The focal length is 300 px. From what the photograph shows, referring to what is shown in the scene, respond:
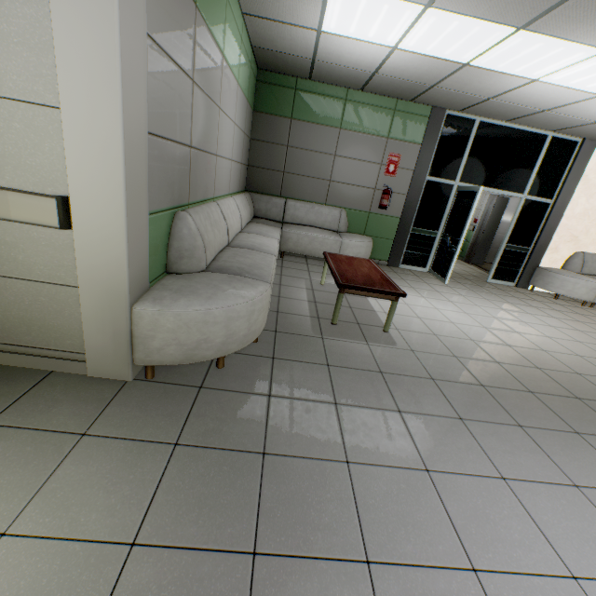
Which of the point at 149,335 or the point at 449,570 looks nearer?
the point at 449,570

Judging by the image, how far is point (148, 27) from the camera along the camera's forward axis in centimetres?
168

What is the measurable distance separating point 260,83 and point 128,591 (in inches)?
273

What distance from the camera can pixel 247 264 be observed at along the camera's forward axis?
2.98 meters

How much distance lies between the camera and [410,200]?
21.4 feet

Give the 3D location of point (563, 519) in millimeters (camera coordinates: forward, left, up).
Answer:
(1671, -1491, -1240)

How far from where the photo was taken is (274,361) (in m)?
2.61

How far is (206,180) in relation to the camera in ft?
10.8

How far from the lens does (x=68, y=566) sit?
1.13 m

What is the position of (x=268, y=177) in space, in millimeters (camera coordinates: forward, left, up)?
(6316, 622, 2556)

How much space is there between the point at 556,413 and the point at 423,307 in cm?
225

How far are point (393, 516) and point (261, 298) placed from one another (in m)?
1.65

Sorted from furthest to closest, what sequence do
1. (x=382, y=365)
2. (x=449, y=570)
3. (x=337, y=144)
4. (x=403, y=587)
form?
1. (x=337, y=144)
2. (x=382, y=365)
3. (x=449, y=570)
4. (x=403, y=587)

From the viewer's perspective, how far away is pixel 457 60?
3.92m

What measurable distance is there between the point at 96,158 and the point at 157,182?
535 millimetres

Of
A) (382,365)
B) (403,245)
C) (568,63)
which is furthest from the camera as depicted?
(403,245)

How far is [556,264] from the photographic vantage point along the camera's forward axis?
7.15 m

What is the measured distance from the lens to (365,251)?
6262 mm

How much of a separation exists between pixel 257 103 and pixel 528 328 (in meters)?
6.22

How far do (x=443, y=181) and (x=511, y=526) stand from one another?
645 centimetres

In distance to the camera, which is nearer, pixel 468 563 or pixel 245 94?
pixel 468 563

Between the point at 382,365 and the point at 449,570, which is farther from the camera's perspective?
the point at 382,365

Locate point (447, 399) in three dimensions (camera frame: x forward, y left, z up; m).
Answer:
(2.52, -1.27, -0.86)
